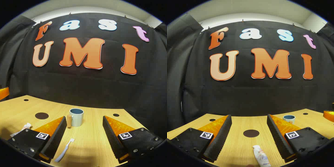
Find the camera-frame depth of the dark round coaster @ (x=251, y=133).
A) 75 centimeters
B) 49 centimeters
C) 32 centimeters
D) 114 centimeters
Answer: C) 32 centimeters
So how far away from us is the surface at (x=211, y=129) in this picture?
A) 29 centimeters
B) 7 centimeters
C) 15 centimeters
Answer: B) 7 centimeters
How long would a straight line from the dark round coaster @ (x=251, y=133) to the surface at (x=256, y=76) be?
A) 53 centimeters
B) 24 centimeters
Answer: A) 53 centimeters
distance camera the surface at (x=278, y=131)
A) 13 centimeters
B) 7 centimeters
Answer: B) 7 centimeters
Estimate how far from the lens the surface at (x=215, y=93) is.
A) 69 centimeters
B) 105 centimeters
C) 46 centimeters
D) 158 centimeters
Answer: A) 69 centimeters
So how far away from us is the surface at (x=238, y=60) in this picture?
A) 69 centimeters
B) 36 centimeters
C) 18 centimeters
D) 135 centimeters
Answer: A) 69 centimeters
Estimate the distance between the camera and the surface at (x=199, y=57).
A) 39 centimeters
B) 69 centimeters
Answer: B) 69 centimeters
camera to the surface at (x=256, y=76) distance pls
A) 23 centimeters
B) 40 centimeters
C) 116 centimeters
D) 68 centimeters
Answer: D) 68 centimeters
